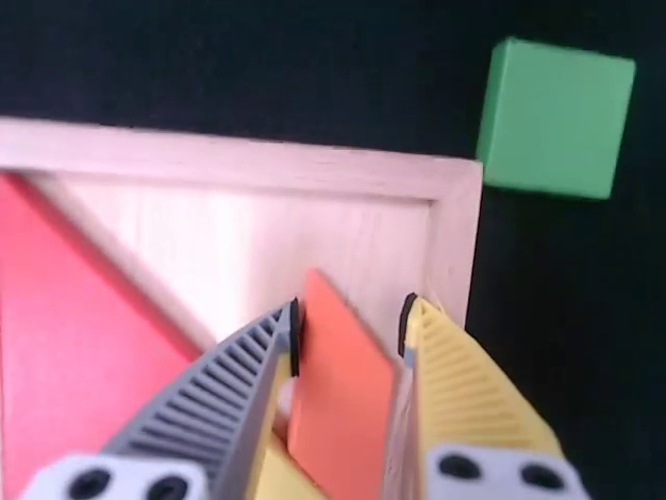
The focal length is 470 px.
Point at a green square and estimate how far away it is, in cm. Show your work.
Position in the image: (557, 116)
Endpoints: (541, 192), (566, 48)
Span in pixels = √((566 - 541)² + (192 - 48)²) = 146 px
Actual span ≈ 3.6 cm
Distance from the camera = focal length · actual span / span in pixels = 470 · 3.6 / 146 = 11.6 cm
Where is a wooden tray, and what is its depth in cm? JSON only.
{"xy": [313, 172], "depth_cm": 12.3}
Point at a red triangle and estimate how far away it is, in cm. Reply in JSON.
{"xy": [84, 345], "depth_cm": 12.4}
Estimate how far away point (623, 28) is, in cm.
12.6
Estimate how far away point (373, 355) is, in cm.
13.0
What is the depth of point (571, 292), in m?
0.136
